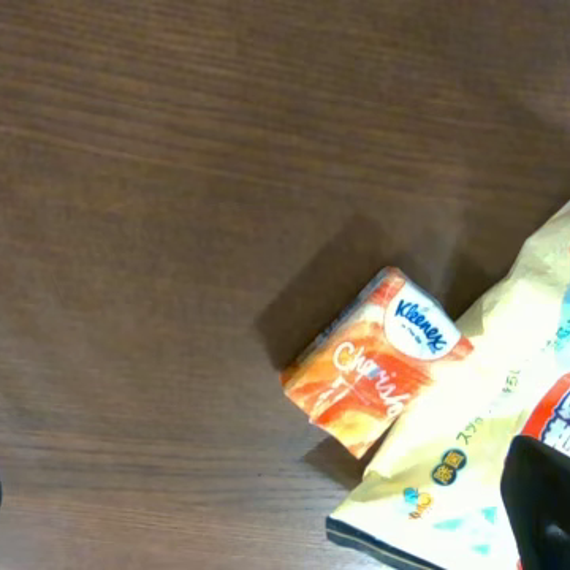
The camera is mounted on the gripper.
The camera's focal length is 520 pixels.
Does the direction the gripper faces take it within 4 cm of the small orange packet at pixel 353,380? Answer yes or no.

No

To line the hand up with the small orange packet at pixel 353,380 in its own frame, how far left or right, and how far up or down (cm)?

Right 4.5 cm, then down 6.6 cm

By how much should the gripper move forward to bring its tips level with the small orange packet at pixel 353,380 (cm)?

About 11.6 cm

